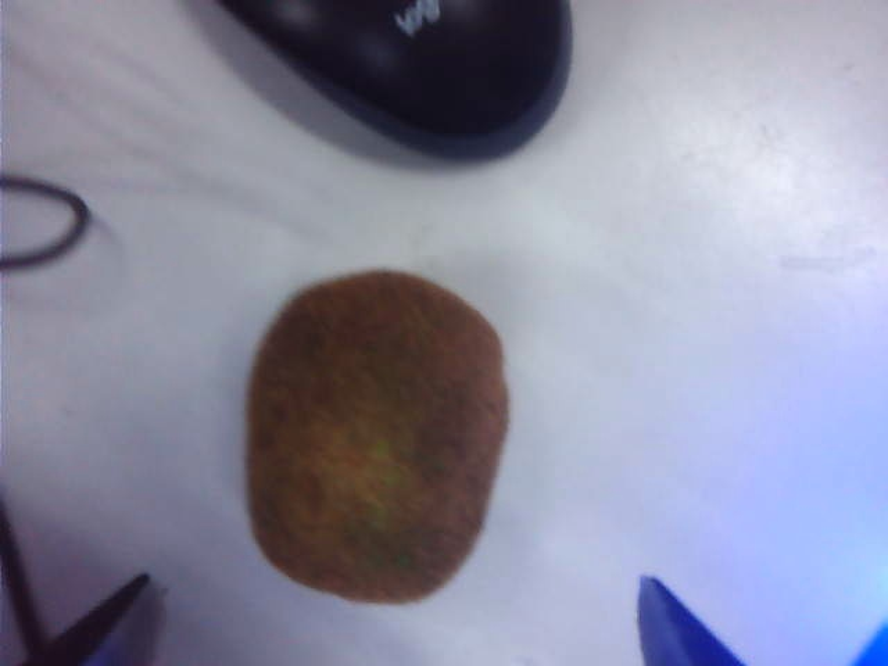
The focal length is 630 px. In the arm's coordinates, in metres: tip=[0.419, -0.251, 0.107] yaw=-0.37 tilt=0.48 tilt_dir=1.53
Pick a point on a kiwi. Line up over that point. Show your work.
Kiwi: at (376, 434)
Spot straight below the gripper: (429, 527)
Offset right in the image ≈ -0.009 m
Offset up in the image ≈ 0.018 m
Image right, in the arm's axes = (cos(yaw), sin(yaw)) = (cos(-0.37), sin(-0.37)) = (0.932, -0.362)
Image up, in the arm's axes = (-sin(yaw), cos(yaw)) = (0.362, 0.932)
Move = offset right × image right + offset up × image up = -0.009 × (0.932, -0.362) + 0.018 × (0.362, 0.932) = (-0.002, 0.020) m
Target = tip + move = (0.419, -0.251) + (-0.002, 0.020) = (0.417, -0.231) m
Distance to move = √((-0.002)² + 0.020²) = 0.02010 m
Lined up to begin with (within 0.02 m)? 0.02010 ≥ 0.02, so no
